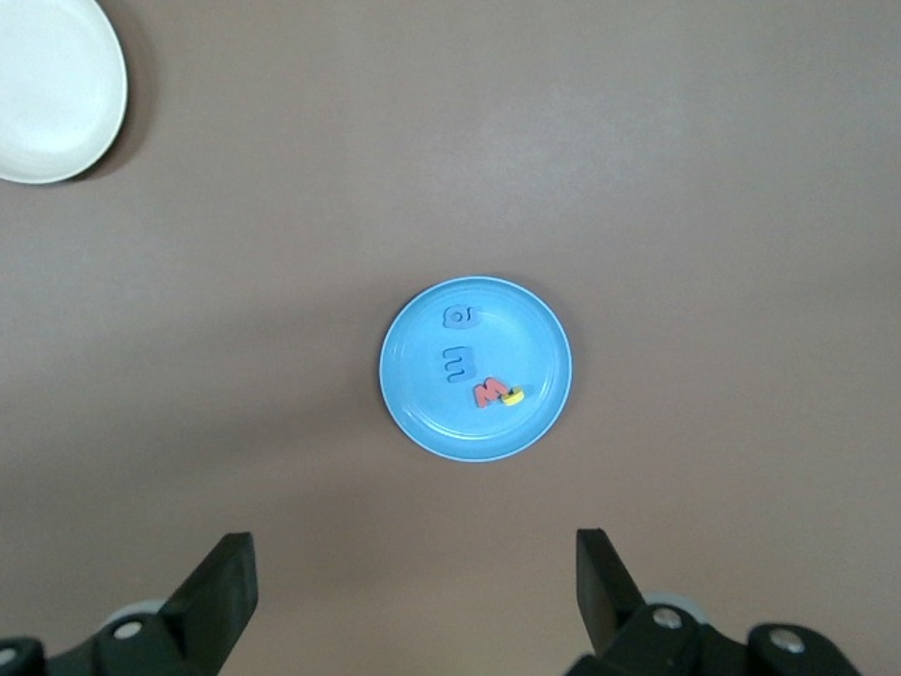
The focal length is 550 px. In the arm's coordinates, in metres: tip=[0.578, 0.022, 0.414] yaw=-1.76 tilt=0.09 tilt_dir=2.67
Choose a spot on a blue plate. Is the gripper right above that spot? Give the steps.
Blue plate: at (476, 358)
Spot straight below the gripper: (448, 319)
Gap right in the image: about 0.029 m
Gap up in the image: about -0.043 m
Image right, in the arm's axes = (cos(yaw), sin(yaw)) = (cos(-1.76), sin(-1.76)) = (-0.188, -0.982)
Image up, in the arm's axes = (-sin(yaw), cos(yaw)) = (0.982, -0.188)
Move = gap right * image right + gap up * image up = 0.029 * (-0.188, -0.982) + (-0.043) * (0.982, -0.188) = (-0.048, -0.020) m
New position = tip + move = (0.578, 0.022) + (-0.048, -0.020) = (0.530, 0.002) m
Length of the move = sqrt((-0.048)^2 + (-0.020)^2) = 0.052 m
Lined up (within 0.02 m)? 0.052 >= 0.02, so no
